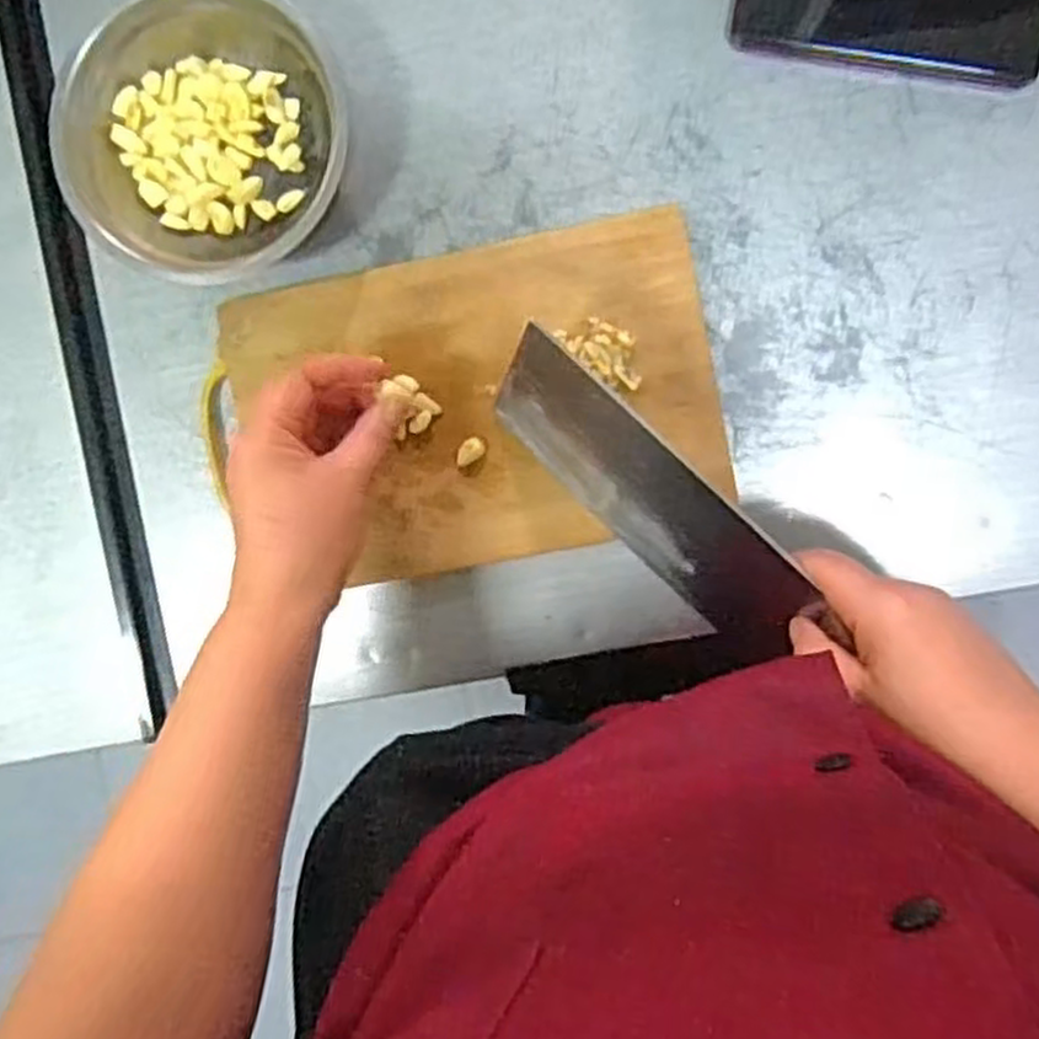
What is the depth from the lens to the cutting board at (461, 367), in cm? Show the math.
Edge pixels: (208, 461), (710, 354)
Actual size across the view ≈ 30.1 cm
Apparent size = √((710 - 208)² + (461 - 354)²) = 513 px
Focal length ≈ 920 px
Depth = focal length × actual size / apparent size = 920 × 30.1 / 513 = 54.0 cm
